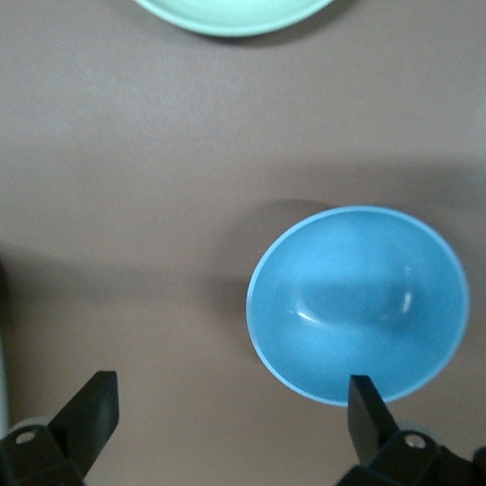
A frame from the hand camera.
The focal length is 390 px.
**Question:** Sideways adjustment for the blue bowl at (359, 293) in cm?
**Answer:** The sideways correction needed to align the end effector with the blue bowl at (359, 293) is 8.6 cm right.

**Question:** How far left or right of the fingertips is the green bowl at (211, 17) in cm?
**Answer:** For the fingers to line up with the green bowl at (211, 17), the hand should shift 1.9 cm left.

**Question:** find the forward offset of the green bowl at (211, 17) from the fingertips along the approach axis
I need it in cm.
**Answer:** The fingertips would come level with the green bowl at (211, 17) after a forward move of 9.5 cm.

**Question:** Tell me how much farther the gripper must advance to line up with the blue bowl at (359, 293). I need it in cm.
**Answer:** The axial distance from the jaws to the blue bowl at (359, 293) is 13.3 cm.

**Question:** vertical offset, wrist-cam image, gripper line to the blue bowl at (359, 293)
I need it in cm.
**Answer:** Measured in the wrist cam image, the blue bowl at (359, 293)'s vertical distance from the end effector's aim line is 1.6 cm up.

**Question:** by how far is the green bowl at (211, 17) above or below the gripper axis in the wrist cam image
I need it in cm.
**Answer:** In the tool frame, the up-or-down offset from the tool line to the green bowl at (211, 17) is 19.7 cm up.

